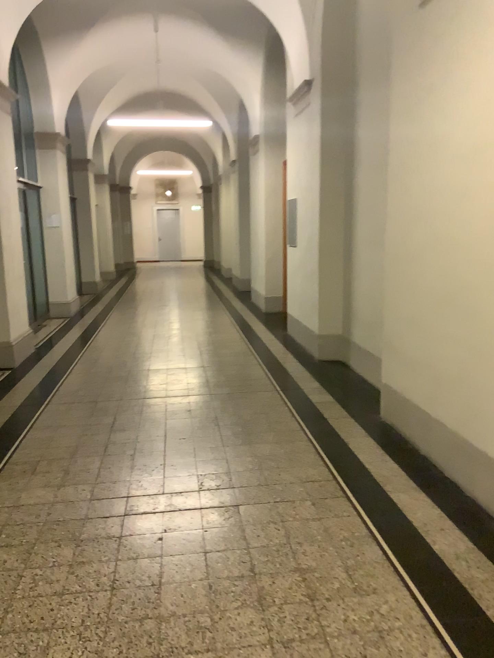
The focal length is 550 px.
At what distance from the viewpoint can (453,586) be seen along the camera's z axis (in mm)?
2244

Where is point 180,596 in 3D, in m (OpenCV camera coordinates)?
(-0.27, 1.11, 2.21)

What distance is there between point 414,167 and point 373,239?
1.52 m

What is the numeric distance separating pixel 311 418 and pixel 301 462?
794 millimetres

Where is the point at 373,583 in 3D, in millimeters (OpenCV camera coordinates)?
(528, 1088, 2273)

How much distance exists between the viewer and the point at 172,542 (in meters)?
2.59

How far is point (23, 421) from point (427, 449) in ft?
9.82

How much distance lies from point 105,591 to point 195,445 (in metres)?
1.54

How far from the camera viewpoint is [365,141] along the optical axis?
4824mm

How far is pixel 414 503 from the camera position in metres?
2.90

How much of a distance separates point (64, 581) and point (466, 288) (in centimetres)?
241

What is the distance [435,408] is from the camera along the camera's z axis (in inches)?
133

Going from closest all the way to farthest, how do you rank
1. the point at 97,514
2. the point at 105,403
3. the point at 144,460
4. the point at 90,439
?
the point at 97,514 → the point at 144,460 → the point at 90,439 → the point at 105,403

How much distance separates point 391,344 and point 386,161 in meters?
1.54

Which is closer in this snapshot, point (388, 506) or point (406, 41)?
point (388, 506)

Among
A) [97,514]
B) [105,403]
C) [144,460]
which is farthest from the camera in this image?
[105,403]

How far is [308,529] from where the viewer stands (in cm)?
269

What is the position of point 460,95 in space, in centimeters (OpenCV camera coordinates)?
(113, -120, 289)

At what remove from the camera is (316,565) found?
7.88 feet

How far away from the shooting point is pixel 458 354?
10.0 feet

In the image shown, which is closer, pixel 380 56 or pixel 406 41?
pixel 406 41

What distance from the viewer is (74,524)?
2.76 m
